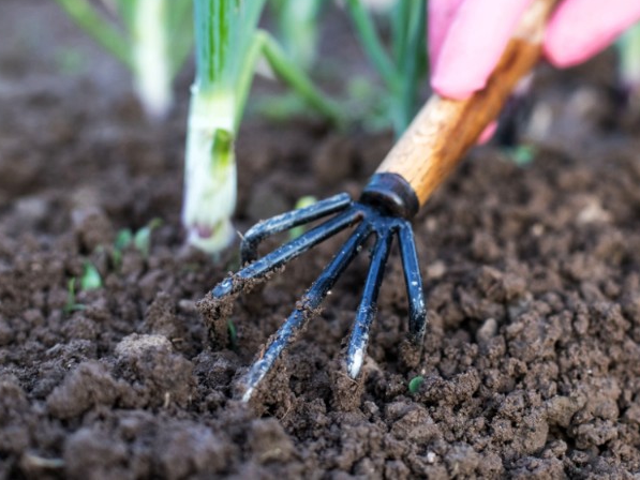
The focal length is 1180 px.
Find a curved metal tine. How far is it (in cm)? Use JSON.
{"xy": [304, 308], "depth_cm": 46.8}
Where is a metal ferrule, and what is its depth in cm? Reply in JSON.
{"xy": [391, 195], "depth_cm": 49.0}
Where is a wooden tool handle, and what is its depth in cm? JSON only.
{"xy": [484, 106], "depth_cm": 53.3}
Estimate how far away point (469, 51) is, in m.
0.512
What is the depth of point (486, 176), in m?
0.646
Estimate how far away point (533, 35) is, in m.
0.560
